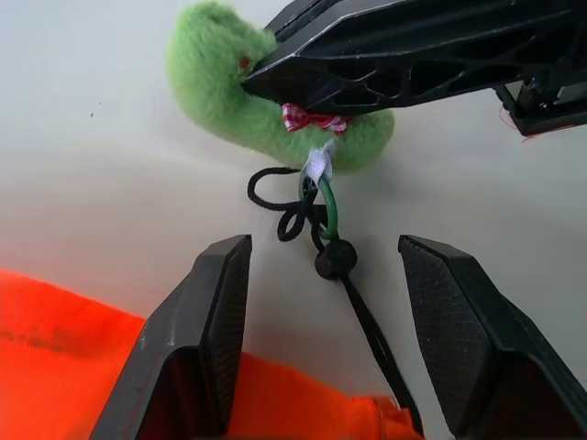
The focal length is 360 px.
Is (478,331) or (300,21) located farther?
(300,21)

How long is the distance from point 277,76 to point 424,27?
0.112 ft

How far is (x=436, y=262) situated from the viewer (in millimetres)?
82

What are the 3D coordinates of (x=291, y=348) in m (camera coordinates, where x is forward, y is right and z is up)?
(0.094, -0.001, -0.033)

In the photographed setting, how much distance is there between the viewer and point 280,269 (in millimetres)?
109

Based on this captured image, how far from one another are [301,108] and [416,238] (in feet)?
0.161

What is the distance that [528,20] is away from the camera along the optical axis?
0.071 metres

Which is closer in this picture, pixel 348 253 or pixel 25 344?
pixel 25 344

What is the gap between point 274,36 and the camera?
94 mm

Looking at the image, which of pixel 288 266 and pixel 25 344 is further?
pixel 288 266

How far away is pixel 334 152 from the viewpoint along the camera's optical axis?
10.2cm

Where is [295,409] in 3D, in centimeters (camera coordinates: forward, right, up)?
(8.2, 0.1, -4.3)

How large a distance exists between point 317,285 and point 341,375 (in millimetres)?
26

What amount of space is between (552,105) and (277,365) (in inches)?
3.89

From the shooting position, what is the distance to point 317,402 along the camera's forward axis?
8.4cm

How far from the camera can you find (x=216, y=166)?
12.2 cm

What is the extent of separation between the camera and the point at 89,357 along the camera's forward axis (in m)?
0.080

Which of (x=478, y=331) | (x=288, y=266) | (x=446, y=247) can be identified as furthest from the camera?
(x=288, y=266)

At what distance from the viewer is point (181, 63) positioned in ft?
0.288

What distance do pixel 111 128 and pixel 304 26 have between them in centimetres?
7.4

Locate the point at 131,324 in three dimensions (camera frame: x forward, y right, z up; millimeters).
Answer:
(86, -39, -25)

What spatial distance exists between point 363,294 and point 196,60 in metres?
0.077

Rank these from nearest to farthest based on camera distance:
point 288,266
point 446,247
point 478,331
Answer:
point 478,331 < point 446,247 < point 288,266
